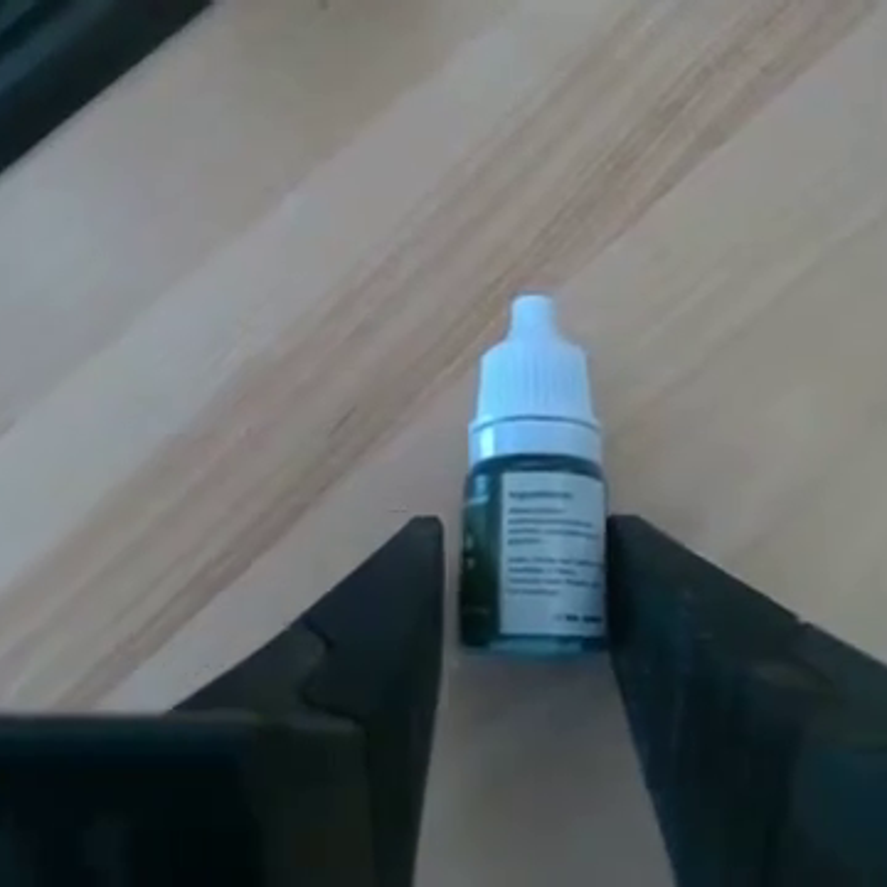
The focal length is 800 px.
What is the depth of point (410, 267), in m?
0.123
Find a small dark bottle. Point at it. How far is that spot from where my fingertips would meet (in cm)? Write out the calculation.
Where the fingertips would meet: at (526, 579), depth: about 10.9 cm
Small dark bottle: at (533, 567), depth: about 9.3 cm
Ahead = object depth - fingertip depth = 9.3 - 10.9 = -1.6 cm
Right of the fingertips: about -0.1 cm
Down from the fingertips: about -0.4 cm
Total distance = sqrt(ahead^2 + right^2 + down^2) = sqrt((-1.6)^2 + (-0.1)^2 + (-0.4)^2) = 1.7 cm
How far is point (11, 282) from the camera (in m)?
0.132
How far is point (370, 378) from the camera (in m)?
0.119
